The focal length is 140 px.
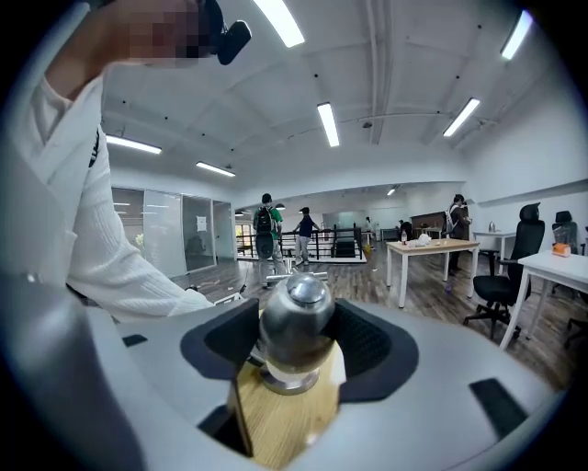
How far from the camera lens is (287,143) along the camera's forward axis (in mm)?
3783

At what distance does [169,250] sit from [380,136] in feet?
21.855

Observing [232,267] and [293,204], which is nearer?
[232,267]

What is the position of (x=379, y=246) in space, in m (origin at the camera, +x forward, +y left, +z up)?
(5.277, -3.525, -0.607)

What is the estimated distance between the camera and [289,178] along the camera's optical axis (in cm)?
439.5

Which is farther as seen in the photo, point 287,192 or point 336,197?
point 336,197

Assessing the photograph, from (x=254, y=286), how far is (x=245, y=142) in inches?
155.31

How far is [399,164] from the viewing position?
306.4cm

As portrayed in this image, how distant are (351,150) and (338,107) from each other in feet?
4.702

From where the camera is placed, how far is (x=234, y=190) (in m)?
5.397

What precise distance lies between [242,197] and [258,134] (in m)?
2.593

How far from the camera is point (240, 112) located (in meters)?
2.468

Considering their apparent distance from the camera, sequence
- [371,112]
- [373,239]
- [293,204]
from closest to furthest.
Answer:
[371,112]
[373,239]
[293,204]

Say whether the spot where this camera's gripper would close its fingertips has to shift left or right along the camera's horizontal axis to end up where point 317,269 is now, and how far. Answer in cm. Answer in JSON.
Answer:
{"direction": "right", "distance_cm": 56.0}

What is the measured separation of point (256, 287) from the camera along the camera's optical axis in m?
2.558

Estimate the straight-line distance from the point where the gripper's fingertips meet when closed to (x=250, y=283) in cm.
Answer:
300.1

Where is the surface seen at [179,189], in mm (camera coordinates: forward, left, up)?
(3424, 3546, 1301)

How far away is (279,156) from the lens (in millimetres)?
4407

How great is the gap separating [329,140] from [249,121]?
2.048 meters

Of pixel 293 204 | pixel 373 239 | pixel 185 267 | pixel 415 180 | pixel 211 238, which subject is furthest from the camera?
pixel 293 204

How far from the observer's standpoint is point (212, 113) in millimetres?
2307

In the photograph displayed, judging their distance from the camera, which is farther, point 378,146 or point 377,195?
point 377,195

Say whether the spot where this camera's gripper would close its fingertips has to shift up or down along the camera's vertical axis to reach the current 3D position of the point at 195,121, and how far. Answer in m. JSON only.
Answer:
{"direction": "up", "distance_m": 2.723}

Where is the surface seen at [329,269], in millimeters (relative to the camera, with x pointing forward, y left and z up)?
(3351, -843, -937)

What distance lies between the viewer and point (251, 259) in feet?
17.261

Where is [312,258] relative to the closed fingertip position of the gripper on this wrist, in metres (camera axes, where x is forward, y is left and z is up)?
(4.313, -0.564, -0.803)

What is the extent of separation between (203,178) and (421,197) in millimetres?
8560
